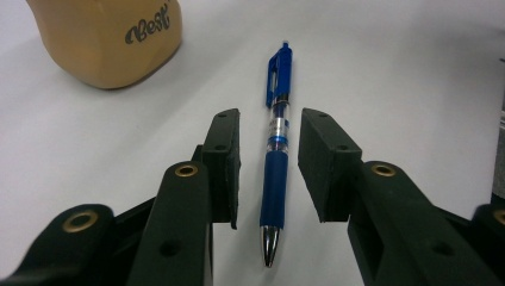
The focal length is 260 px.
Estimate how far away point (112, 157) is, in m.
0.139
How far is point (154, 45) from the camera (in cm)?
15.7
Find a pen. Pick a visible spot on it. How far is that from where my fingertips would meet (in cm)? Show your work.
Where the fingertips would meet: at (275, 147), depth: about 11.2 cm
Pen: at (279, 63), depth: about 17.0 cm
Forward = object depth - fingertip depth = 17.0 - 11.2 = 5.8 cm
Right of the fingertips: about 0.8 cm
Down from the fingertips: about -5.4 cm
Straight-line distance = sqrt(forward^2 + right^2 + down^2) = sqrt(5.8^2 + 0.8^2 + (-5.4)^2) = 8.0 cm
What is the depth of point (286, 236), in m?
0.120
